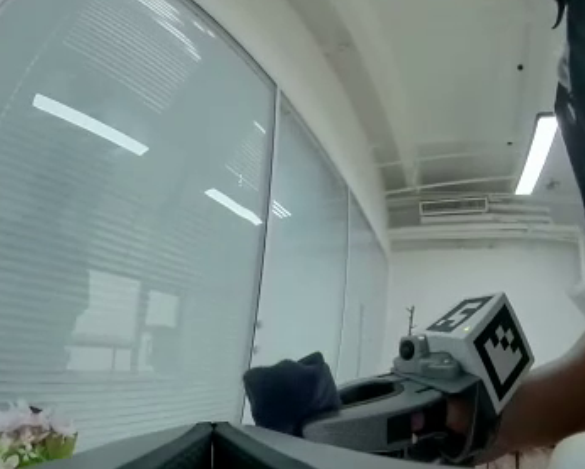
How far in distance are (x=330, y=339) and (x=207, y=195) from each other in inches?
46.89

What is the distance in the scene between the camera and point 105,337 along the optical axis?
1.371 feet

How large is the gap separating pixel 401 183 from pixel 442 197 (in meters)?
0.563

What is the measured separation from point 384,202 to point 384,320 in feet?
5.117

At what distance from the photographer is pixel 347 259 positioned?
189.2 centimetres

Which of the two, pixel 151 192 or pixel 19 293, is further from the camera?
pixel 151 192

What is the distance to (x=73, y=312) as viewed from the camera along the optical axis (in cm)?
37.0

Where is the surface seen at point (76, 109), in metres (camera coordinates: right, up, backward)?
(-0.451, 0.319, -0.441)

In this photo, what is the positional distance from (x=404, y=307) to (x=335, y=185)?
2473mm

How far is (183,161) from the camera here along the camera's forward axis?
0.698m

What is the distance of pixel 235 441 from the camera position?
2.80 inches

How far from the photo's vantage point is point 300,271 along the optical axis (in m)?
1.222

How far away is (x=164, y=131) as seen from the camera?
0.653m

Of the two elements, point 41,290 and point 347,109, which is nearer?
point 41,290

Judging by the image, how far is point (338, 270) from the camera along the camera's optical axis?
171.5 centimetres

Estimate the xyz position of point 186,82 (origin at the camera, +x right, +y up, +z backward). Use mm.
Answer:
(-303, 508, -755)

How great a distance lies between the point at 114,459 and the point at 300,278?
118.6 cm

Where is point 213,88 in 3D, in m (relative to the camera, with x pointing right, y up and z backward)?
(-0.247, 0.529, -0.864)

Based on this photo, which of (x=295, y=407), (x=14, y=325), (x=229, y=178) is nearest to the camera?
(x=295, y=407)

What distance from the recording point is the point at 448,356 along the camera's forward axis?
0.187 metres

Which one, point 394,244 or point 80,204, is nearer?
point 80,204

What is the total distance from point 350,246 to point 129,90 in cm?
173.7

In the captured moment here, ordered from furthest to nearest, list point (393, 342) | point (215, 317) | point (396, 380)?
point (393, 342) > point (215, 317) > point (396, 380)
